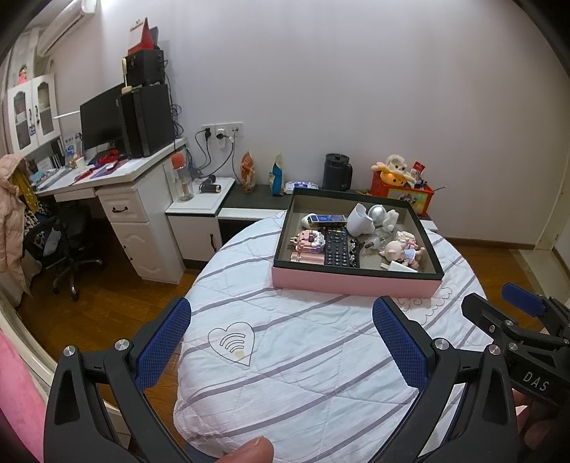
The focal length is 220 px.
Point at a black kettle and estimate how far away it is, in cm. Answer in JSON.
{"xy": [337, 173], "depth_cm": 108.5}
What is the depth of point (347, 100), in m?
0.97
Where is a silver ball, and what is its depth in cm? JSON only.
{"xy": [378, 213], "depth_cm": 43.9}
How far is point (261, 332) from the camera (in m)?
0.28
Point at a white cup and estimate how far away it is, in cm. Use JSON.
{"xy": [360, 220], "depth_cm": 40.3}
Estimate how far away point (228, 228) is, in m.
1.11
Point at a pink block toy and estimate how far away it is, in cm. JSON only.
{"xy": [308, 240], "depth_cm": 39.9}
